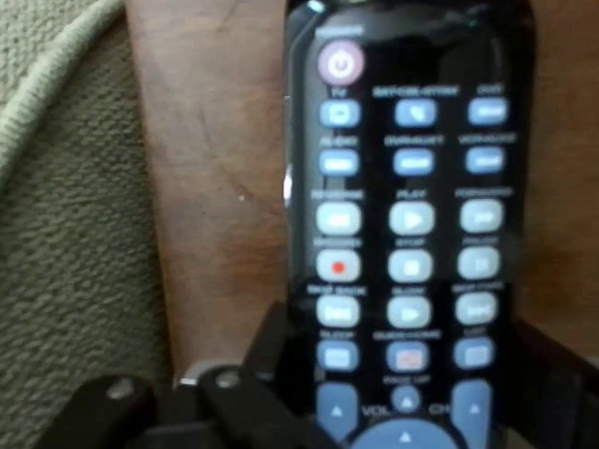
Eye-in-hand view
- At which pixel can you see the remote, and how far away, in millimeters?
- (410, 189), 134 millimeters
- Estimate the distance between the camera and point (155, 70). (Unit: millimeters) Reply in plain English.
- I'd say 186 millimeters.
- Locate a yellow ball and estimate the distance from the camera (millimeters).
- There isn't a yellow ball in this view.
- Give me the direct distance from point (146, 198) to point (208, 265). (Unit: millimeters) Reply in plain English.
- My estimate is 30 millimeters.
